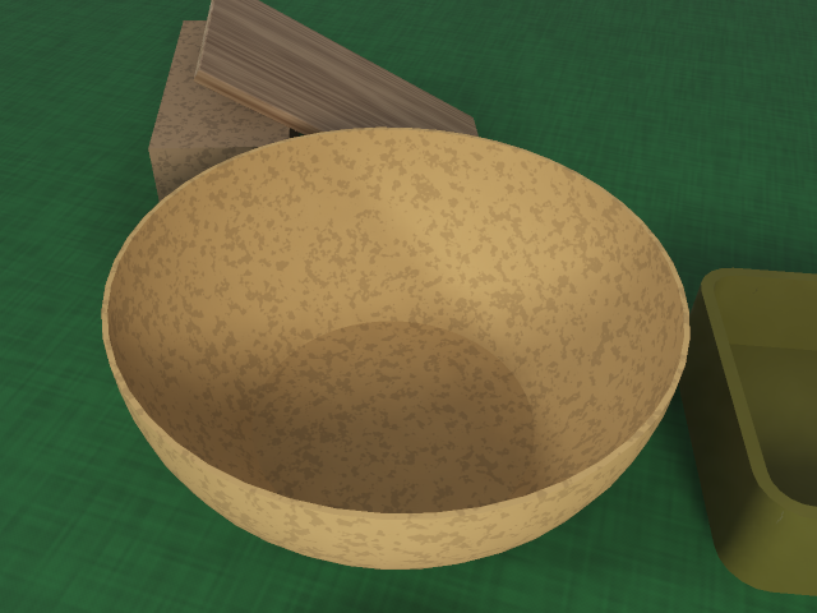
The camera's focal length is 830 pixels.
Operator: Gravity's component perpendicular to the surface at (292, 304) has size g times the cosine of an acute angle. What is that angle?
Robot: ~48 degrees.
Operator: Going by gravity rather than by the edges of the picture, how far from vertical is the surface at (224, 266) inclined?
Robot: ~26 degrees.
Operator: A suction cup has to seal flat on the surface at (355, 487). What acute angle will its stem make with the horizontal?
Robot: ~90 degrees.
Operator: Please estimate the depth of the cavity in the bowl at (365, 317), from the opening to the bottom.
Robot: ~7 centimetres.
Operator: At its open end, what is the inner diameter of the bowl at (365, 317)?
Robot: ~19 centimetres.
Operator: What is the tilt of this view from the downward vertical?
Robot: ~48 degrees.
